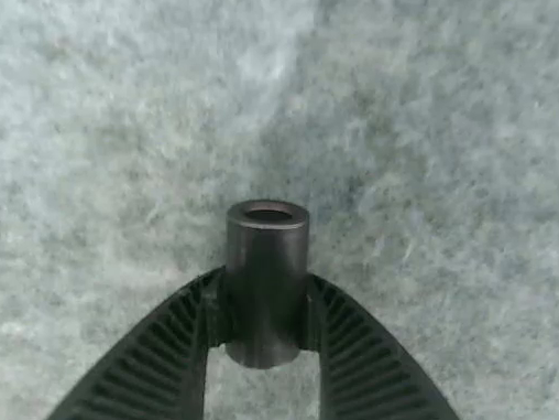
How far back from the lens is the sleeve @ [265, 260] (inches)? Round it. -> 4
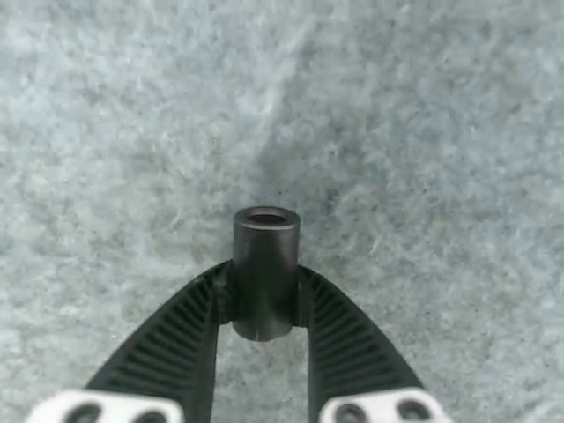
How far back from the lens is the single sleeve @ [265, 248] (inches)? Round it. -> 4
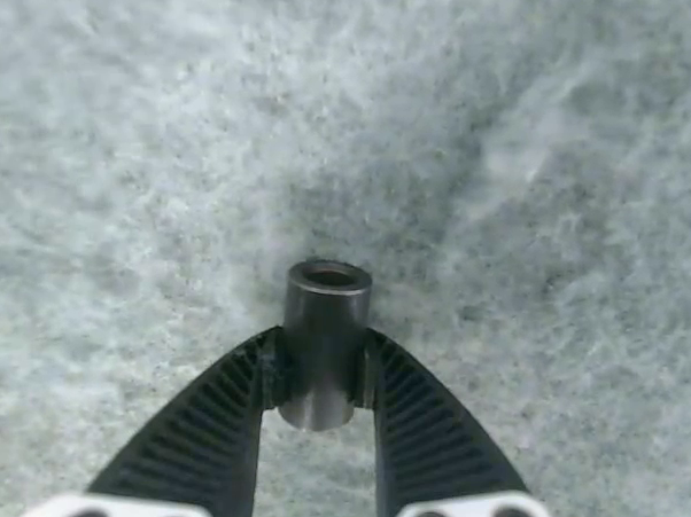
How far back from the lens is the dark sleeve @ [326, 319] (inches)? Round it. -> 4
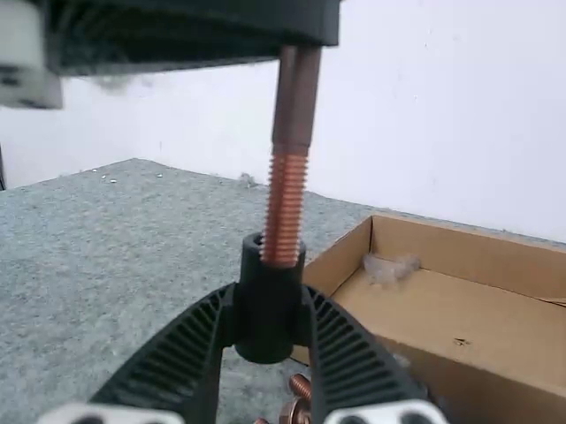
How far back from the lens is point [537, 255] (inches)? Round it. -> 11
